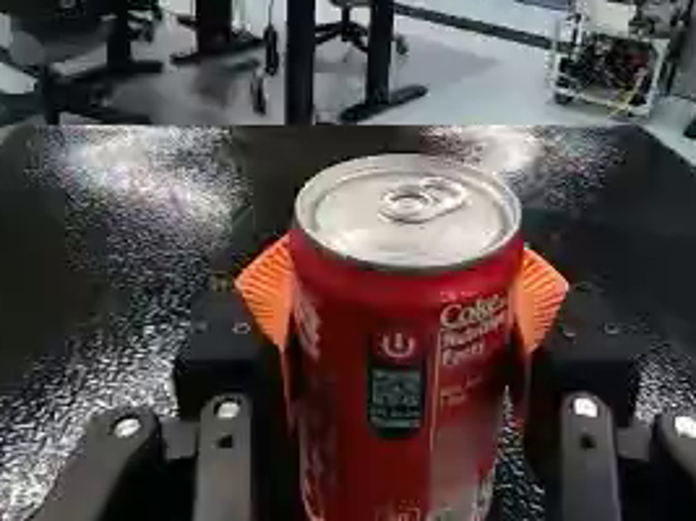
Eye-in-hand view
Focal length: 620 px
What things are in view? A soda can, a black gripper with orange fingertips, a shiny black surface, furniture legs and a wheeled cart are in view.
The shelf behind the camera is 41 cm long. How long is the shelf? The shelf is 41 cm long.
Is the point at (19,173) at less than 90 centimeters from the camera? yes
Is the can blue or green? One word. Red
What distance is the red can located at (405,397) from the camera at, in cm? Answer in a sentence. In camera coordinates, the red can located at (405,397) has a depth of 15.4 centimeters.
What's the distance from my viewpoint to the point at (196,194), in cm? Answer in a sentence. The point at (196,194) has a depth from the camera of 37.1 centimeters.
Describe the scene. A gripper with orange ribbed fingertips is holding a red Coke can upright over a shiny black surface. Behind it is a room with a pale floor, dark furniture legs and a wheeled cart carrying equipment.
